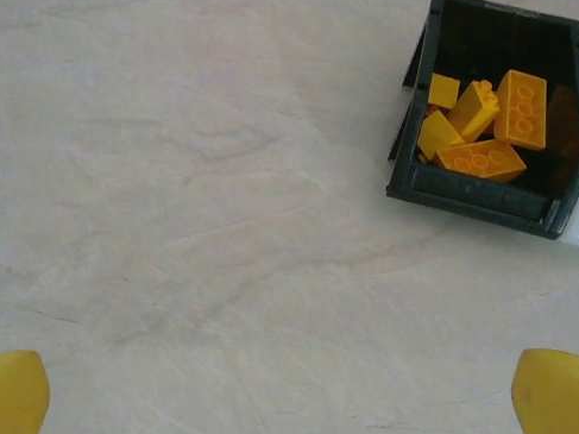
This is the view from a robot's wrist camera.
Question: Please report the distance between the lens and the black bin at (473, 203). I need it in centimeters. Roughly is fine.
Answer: 32 centimeters

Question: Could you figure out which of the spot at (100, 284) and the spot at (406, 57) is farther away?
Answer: the spot at (406, 57)

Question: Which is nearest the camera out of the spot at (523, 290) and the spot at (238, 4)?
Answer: the spot at (523, 290)

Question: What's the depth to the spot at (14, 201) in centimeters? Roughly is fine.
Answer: 33 centimeters

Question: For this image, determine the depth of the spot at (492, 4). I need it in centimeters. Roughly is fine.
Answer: 37 centimeters

